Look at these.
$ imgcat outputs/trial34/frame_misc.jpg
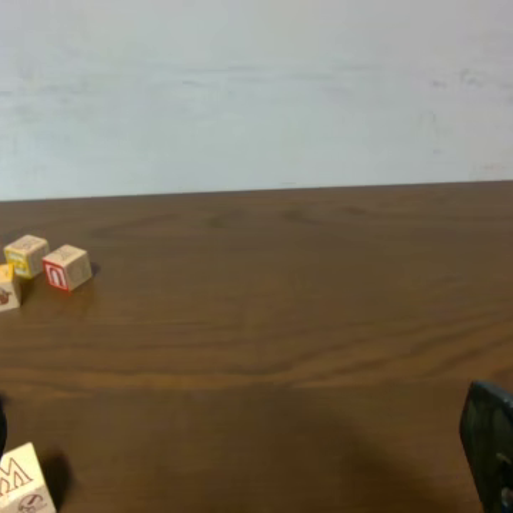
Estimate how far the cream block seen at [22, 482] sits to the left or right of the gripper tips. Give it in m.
left 0.105
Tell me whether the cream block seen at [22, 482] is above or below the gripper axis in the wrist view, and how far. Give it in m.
down 0.134
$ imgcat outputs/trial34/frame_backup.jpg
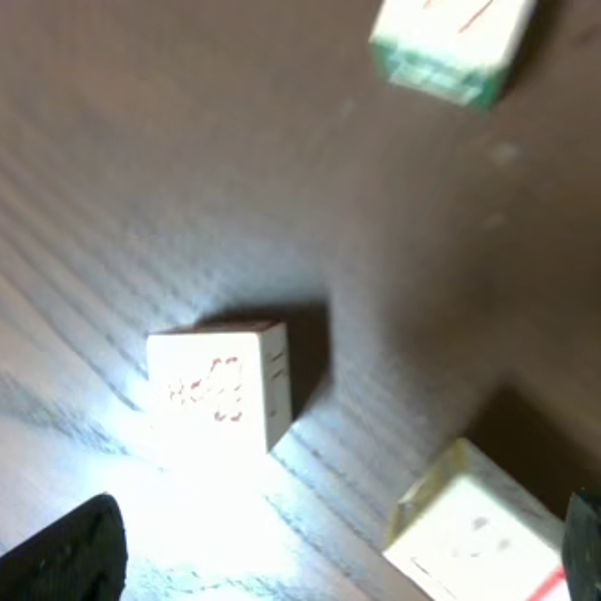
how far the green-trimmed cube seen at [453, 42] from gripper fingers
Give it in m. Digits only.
0.107
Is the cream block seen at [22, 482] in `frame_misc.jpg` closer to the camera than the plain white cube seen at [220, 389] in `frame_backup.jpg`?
no
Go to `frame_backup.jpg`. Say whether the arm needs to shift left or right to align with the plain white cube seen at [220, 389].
left
